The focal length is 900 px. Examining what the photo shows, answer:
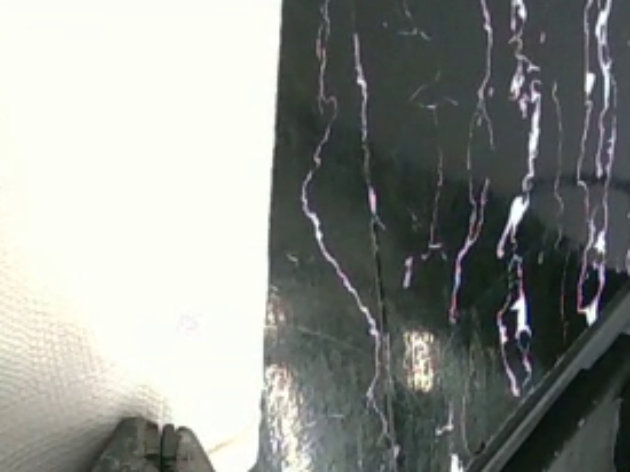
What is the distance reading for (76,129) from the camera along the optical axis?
123mm

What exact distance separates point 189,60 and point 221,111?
1.1cm

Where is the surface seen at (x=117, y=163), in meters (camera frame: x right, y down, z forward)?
(-0.029, -0.010, 0.130)

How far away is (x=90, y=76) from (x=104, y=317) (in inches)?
1.37

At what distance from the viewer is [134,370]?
0.449 ft

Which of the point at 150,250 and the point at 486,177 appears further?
the point at 486,177

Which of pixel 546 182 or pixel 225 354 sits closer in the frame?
pixel 225 354

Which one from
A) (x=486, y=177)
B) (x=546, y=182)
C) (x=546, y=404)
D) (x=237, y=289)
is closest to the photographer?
(x=237, y=289)

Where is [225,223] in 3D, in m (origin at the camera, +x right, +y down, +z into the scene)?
(-0.015, -0.002, 0.151)

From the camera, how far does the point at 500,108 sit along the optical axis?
27.2 centimetres

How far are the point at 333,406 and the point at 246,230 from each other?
3.51 inches

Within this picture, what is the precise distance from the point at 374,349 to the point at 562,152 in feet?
0.369

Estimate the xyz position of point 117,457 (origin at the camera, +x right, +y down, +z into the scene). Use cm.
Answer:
(-2.7, 3.1, 12.0)

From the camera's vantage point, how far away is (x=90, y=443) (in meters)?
0.130

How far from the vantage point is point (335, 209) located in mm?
215

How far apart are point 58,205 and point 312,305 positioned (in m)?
0.101

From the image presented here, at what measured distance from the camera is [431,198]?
250 millimetres

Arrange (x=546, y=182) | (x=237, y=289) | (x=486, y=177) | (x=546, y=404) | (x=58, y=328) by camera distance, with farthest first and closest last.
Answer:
1. (x=546, y=404)
2. (x=546, y=182)
3. (x=486, y=177)
4. (x=237, y=289)
5. (x=58, y=328)

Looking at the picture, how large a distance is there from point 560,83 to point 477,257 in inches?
2.53

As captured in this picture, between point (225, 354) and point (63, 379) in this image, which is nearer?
point (63, 379)

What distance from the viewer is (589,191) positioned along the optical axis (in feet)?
1.120

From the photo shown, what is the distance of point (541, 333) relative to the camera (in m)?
0.332

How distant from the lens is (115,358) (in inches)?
5.24
